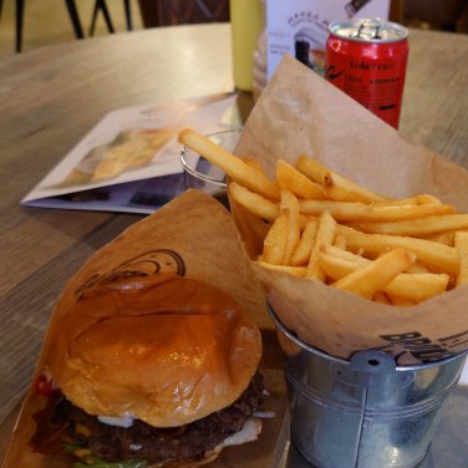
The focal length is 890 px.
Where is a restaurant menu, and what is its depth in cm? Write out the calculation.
Pixel: (131, 157)
Edge pixels: (26, 204), (235, 97)
Span in pixels = sqrt((235 - 26)^2 + (204 - 97)^2) = 235 px
Real span ≈ 16.5 cm
Depth = focal length * real span / span in pixels = 890 * 16.5 / 235 = 62.5 cm
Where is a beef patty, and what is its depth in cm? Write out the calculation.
Pixel: (157, 436)
Edge pixels: (62, 438), (254, 411)
Span in pixels = sqrt((254 - 62)^2 + (438 - 411)^2) = 194 px
Real span ≈ 9.3 cm
Depth = focal length * real span / span in pixels = 890 * 9.3 / 194 = 42.7 cm
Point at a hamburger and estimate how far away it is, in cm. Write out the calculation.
Pixel: (148, 380)
Edge pixels: (31, 442), (258, 332)
Span in pixels = sqrt((258 - 31)^2 + (442 - 332)^2) = 252 px
Real span ≈ 12.0 cm
Depth = focal length * real span / span in pixels = 890 * 12.0 / 252 = 42.4 cm
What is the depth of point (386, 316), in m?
0.342
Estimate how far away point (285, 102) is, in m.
0.466
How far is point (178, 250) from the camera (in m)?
0.455
